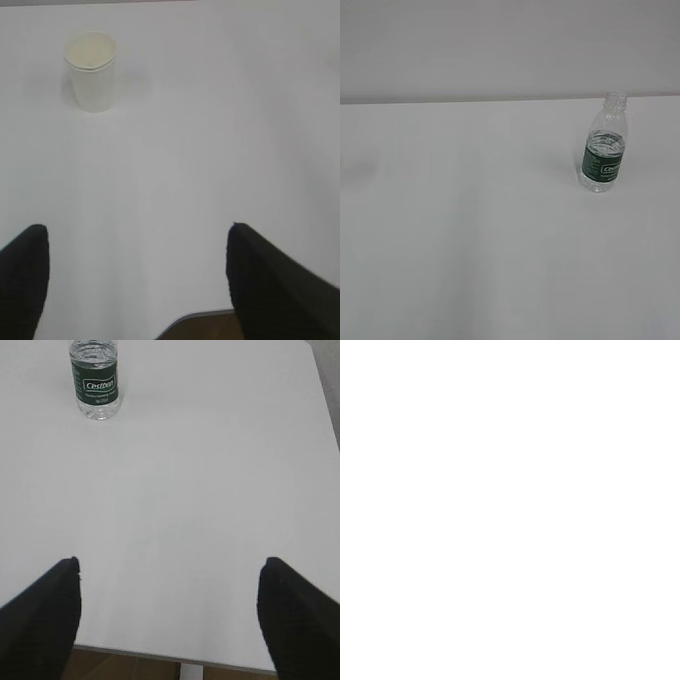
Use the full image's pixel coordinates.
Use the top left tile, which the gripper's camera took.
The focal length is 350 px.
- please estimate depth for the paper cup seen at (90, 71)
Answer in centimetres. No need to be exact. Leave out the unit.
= 42
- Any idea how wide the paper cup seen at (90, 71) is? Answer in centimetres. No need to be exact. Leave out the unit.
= 6
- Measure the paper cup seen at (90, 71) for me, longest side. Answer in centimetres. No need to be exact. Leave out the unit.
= 11
